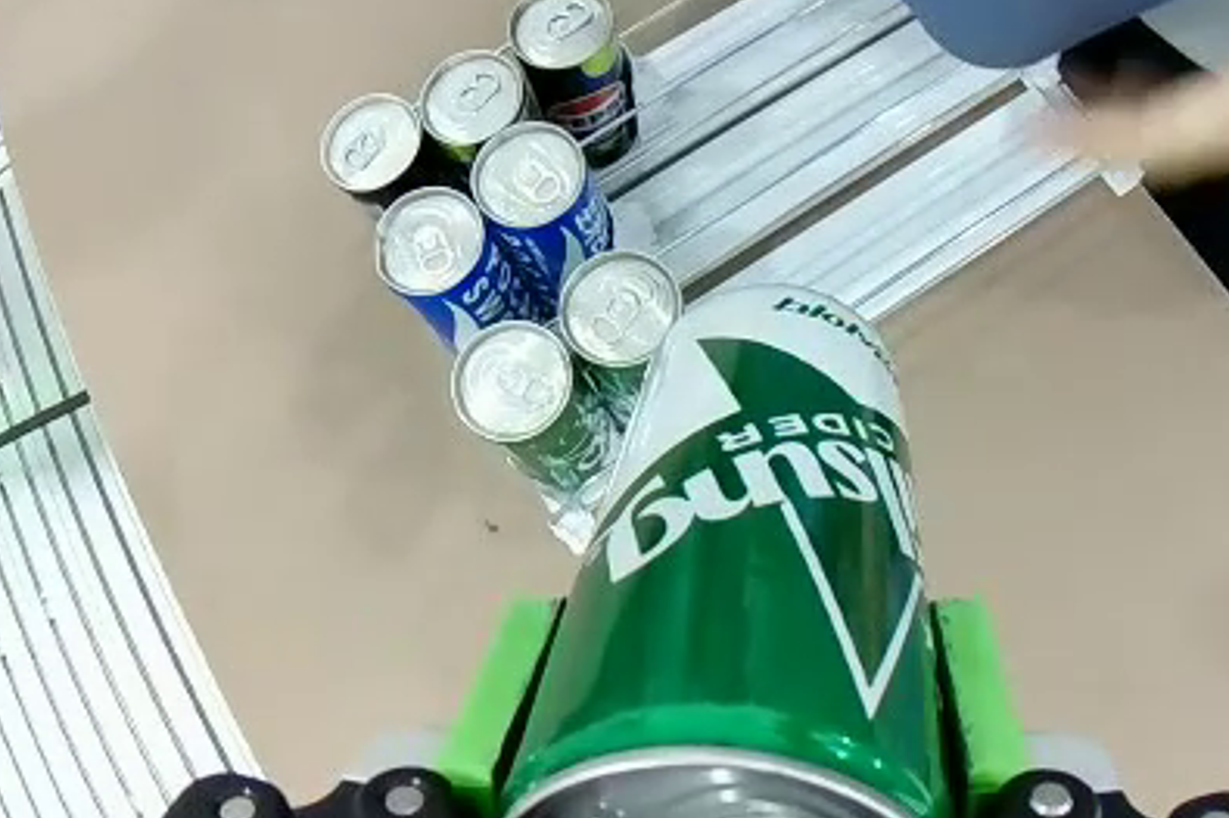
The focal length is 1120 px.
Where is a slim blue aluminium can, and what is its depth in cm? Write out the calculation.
Location: (446, 265)
Edges: (403, 294), (496, 239)
Size in pixels = √((496 - 403)² + (294 - 239)²) = 108 px
Real size ≈ 4.8 cm
Depth = focal length × real size / size in pixels = 1120 × 4.8 / 108 = 49.8 cm
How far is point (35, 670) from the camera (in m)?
0.710
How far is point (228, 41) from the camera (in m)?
0.689
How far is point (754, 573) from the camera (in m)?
0.117
